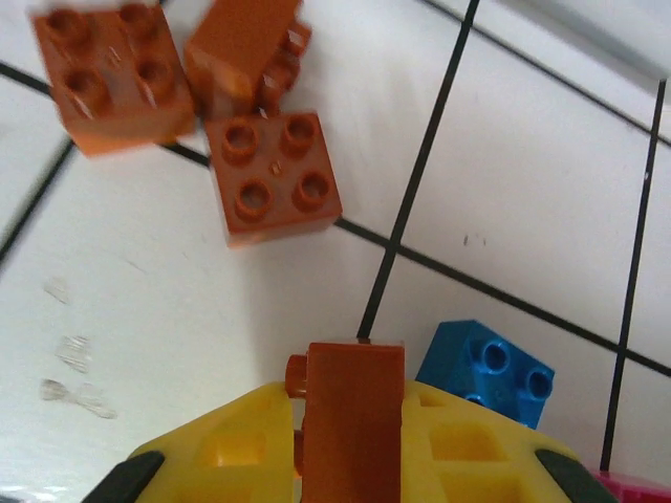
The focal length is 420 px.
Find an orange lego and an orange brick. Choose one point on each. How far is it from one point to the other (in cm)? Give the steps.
Orange lego: pixel (278, 191), depth ~ 11.0 cm
Orange brick: pixel (352, 395), depth ~ 7.7 cm
Gap across the image ~ 4.7 cm
Depth gap = 11.0 - 7.7 = 3.3 cm
Distance = sqrt(gap across the image**2 + depth gap**2) = sqrt(4.7**2 + 3.3**2) = 5.7 cm
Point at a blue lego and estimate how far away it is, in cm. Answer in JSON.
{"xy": [472, 364], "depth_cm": 11.6}
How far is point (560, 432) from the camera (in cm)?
14.2
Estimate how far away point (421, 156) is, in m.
0.15
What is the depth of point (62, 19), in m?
0.10
